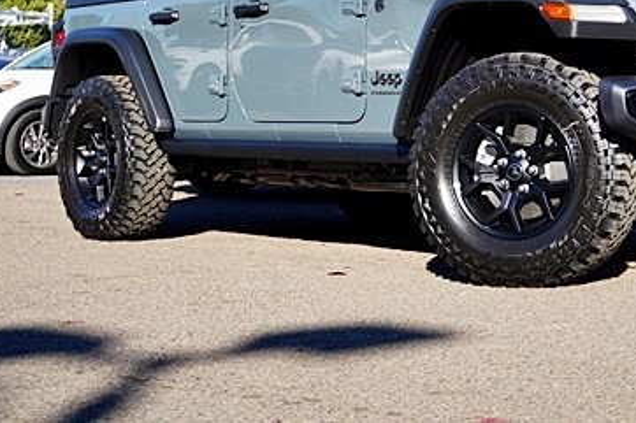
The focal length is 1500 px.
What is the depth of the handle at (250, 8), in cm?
666.9
